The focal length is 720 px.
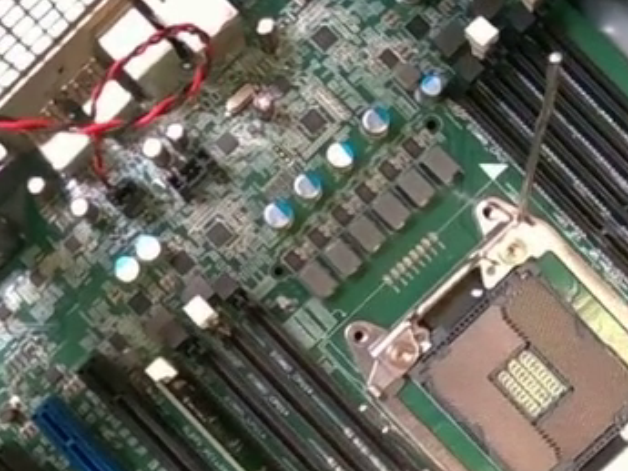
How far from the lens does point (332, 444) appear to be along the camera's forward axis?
0.714 feet

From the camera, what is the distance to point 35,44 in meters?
0.190

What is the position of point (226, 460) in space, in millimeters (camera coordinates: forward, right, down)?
(221, -28, 72)

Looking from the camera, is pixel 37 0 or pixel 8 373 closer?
pixel 37 0

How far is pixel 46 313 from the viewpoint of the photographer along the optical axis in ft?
0.741

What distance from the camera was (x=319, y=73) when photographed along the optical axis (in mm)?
234

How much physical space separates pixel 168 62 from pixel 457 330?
0.118 m

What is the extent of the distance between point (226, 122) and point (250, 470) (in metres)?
0.111

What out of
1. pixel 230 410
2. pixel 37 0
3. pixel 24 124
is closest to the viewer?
pixel 37 0

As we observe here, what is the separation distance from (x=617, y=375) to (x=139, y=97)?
17.2cm

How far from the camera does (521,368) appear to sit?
224 millimetres

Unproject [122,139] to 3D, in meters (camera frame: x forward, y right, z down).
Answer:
(0.231, -0.061, -0.031)

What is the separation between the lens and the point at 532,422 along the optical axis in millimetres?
221

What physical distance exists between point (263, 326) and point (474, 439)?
2.94 inches

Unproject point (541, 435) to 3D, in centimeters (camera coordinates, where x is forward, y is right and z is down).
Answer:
(22.1, 7.1, 6.2)

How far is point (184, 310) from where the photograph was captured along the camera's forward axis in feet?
0.697

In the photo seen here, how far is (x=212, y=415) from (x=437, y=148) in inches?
4.24

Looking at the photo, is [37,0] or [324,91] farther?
[324,91]

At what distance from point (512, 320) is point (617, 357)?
34mm

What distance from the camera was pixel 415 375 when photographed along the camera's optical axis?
220 mm

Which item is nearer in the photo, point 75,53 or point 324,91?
point 75,53

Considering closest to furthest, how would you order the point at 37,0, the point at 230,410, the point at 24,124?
the point at 37,0 → the point at 24,124 → the point at 230,410

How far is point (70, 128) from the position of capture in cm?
21.6
